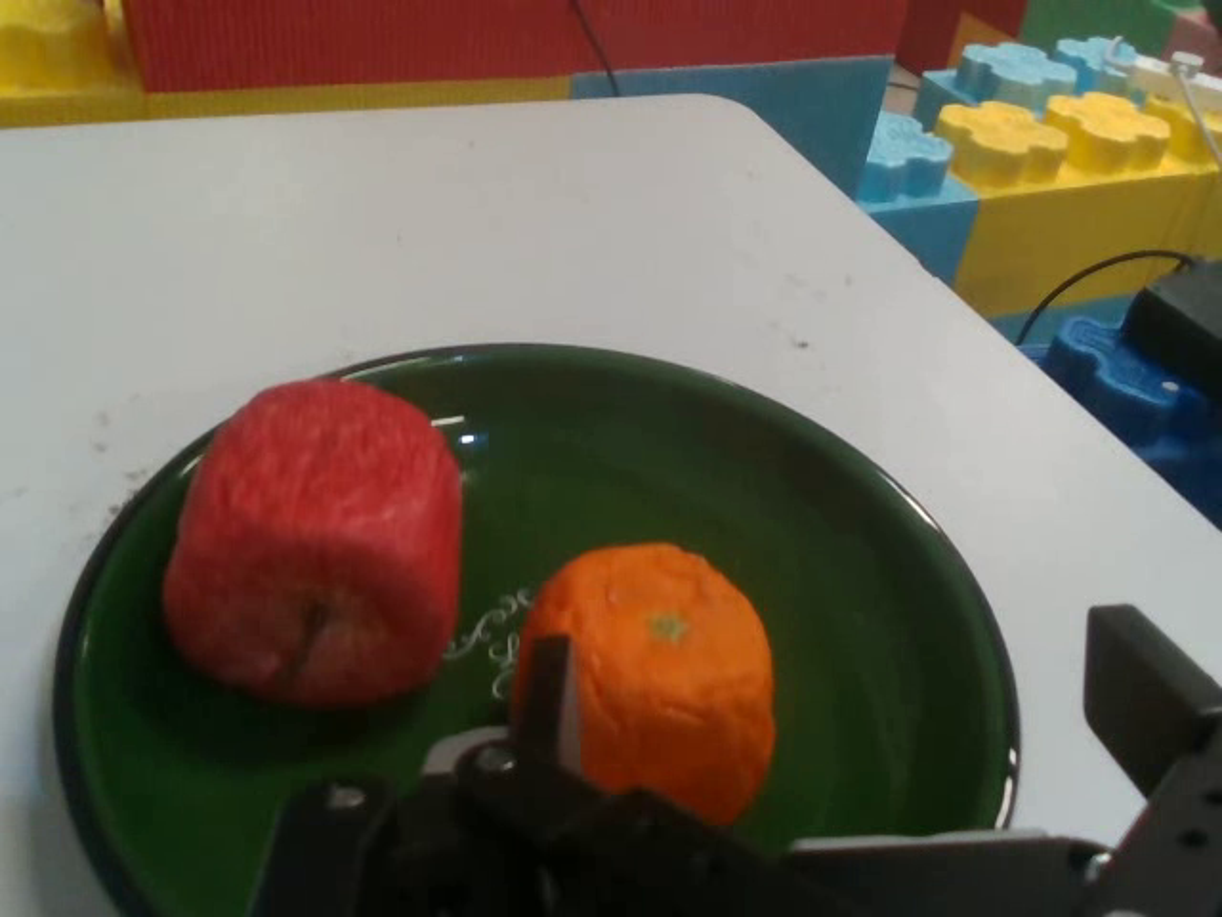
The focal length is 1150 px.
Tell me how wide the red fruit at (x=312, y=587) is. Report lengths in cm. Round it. 6 cm
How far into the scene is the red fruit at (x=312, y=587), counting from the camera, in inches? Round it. 10 in
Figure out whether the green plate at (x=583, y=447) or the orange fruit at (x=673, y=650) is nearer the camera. The orange fruit
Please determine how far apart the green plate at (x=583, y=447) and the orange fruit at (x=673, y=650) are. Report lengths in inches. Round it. 5 in
